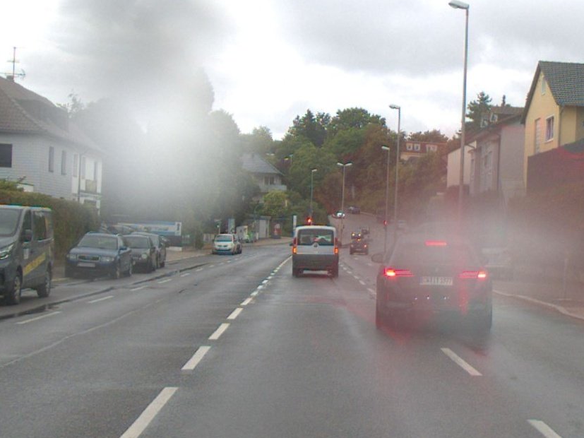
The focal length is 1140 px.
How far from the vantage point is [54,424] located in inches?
364

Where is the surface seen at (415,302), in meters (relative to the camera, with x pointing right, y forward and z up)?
(1.90, 17.46, -1.22)

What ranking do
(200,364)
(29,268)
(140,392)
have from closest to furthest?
(140,392) < (200,364) < (29,268)

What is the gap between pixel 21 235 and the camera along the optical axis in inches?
917

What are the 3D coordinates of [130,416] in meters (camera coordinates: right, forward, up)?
(-1.33, 9.51, -1.56)

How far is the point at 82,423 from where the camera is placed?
925 cm

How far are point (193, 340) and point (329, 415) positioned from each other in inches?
275

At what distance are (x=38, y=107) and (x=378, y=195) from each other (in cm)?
5583

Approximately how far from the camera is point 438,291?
17.4 meters

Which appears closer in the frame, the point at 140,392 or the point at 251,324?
the point at 140,392

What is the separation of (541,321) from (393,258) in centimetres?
497

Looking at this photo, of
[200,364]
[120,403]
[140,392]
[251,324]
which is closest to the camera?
[120,403]

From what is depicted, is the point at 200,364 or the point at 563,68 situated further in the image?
the point at 563,68

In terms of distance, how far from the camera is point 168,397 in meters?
10.6

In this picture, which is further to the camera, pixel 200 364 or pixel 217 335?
pixel 217 335

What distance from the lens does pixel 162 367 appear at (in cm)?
1294

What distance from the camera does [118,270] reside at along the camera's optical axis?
38.2m

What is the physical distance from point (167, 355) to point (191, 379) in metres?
2.18

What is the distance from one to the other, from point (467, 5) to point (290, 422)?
37.8 meters

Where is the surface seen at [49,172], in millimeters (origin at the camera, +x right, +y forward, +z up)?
(-14747, 70166, 2743)

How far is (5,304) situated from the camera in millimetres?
24046

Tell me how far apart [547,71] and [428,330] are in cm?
5293

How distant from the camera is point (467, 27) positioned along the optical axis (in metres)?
45.1
